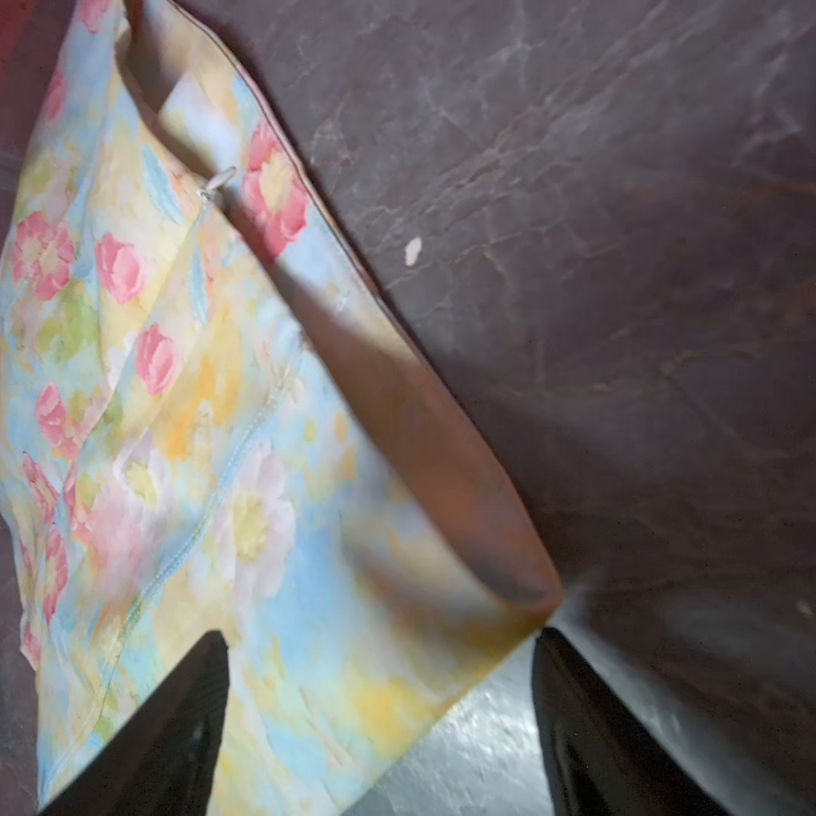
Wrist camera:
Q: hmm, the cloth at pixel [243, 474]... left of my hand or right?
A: Relative to my fingers, the cloth at pixel [243, 474] is on my left.
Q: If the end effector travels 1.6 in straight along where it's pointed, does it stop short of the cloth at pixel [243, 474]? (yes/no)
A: Yes
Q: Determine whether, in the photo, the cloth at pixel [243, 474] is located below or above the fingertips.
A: In the photo, the cloth at pixel [243, 474] is above the fingertips.
